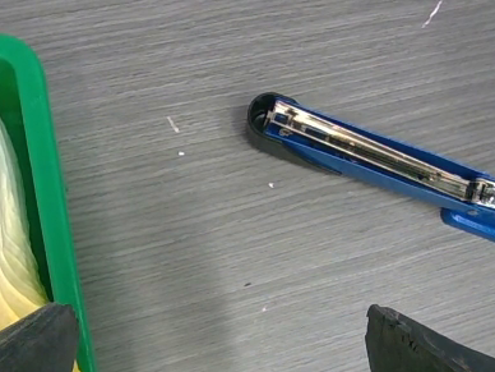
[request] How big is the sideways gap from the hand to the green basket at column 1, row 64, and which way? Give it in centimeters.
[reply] 9.7 left
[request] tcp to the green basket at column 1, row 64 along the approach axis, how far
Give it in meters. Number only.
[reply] 0.125
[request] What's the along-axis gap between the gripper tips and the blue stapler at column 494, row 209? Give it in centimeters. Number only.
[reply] 12.3
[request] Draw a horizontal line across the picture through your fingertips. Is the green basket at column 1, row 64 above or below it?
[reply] above
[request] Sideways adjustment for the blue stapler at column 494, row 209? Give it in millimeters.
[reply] 158 right
